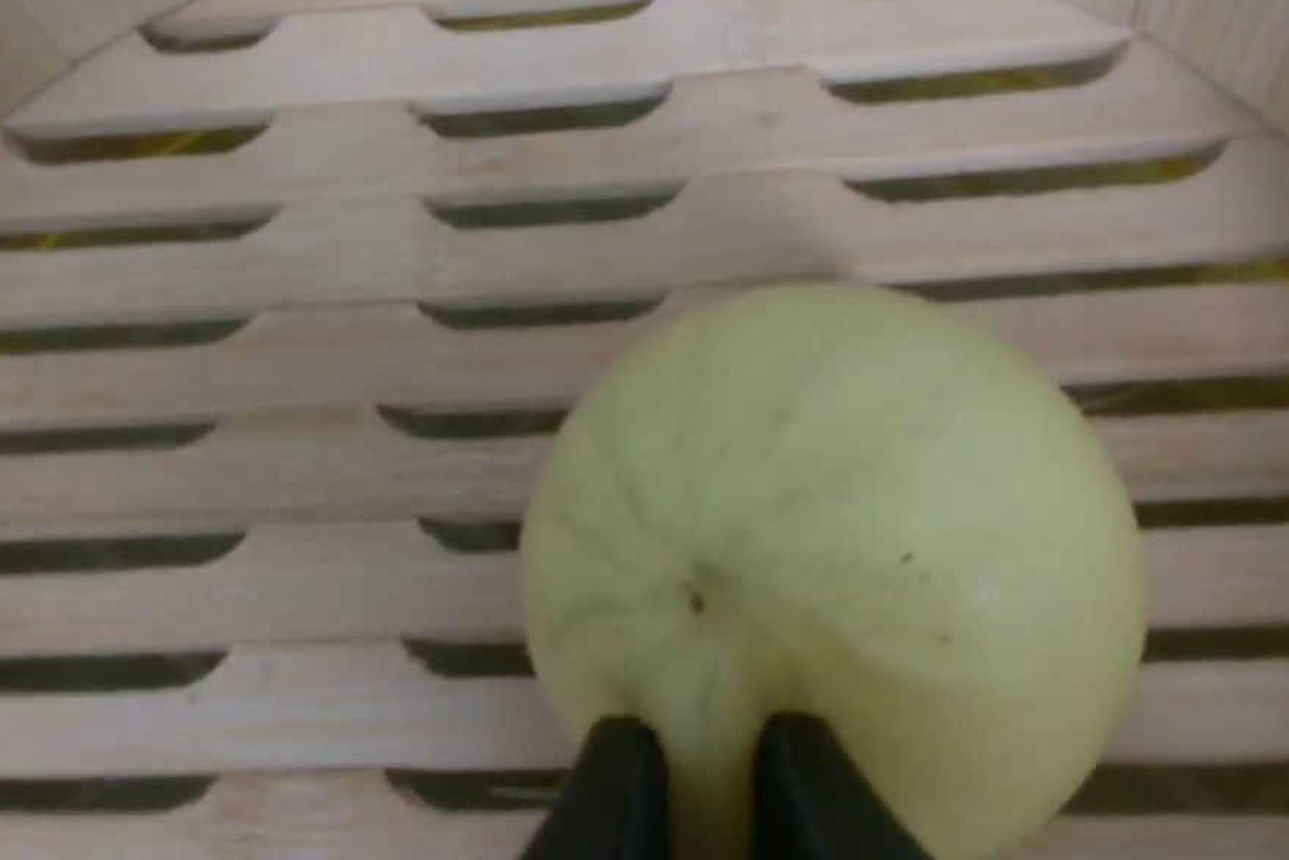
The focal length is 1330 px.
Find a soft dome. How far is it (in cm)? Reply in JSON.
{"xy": [847, 537], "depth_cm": 10.7}
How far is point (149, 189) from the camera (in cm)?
17.6
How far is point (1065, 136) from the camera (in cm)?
15.8
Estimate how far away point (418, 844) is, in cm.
13.9
